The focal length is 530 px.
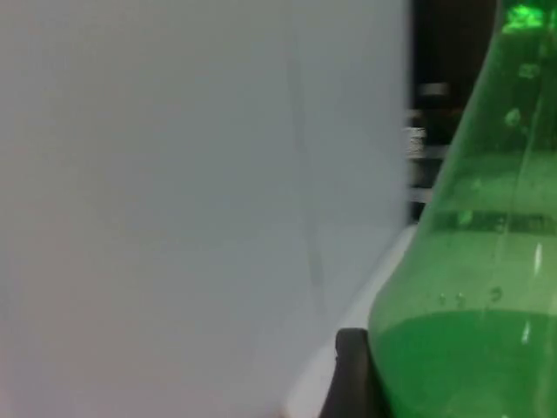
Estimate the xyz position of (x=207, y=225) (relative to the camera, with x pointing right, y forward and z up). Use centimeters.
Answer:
(-6.3, 45.1, -0.6)

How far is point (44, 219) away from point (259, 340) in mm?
295

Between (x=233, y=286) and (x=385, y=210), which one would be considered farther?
(x=385, y=210)

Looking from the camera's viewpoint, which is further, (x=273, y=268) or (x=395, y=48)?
(x=395, y=48)

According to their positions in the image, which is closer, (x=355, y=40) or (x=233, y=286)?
(x=233, y=286)

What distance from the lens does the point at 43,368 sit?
0.33 metres

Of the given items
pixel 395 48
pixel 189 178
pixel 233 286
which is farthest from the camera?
pixel 395 48

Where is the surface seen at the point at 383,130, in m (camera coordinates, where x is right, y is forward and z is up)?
(0.153, 0.806, 0.133)

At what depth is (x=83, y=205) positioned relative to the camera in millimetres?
336

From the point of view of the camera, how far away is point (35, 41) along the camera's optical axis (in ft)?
0.96

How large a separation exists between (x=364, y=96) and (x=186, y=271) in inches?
15.85

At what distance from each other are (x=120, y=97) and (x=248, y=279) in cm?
23.0

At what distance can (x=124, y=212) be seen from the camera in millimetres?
365

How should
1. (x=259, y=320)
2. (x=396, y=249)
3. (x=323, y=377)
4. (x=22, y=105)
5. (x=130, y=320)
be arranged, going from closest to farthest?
(x=22, y=105), (x=130, y=320), (x=259, y=320), (x=323, y=377), (x=396, y=249)

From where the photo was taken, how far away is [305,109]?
582 millimetres

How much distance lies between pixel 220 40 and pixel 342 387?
0.39m

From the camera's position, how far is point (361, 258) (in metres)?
0.79

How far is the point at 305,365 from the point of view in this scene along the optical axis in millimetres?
665

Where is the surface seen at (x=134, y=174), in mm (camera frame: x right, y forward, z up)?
(-102, 370, 30)

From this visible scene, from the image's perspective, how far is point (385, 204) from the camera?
0.86m

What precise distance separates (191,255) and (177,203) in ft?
0.16

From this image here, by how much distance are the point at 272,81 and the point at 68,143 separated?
0.24 metres

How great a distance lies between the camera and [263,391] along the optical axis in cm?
57.5
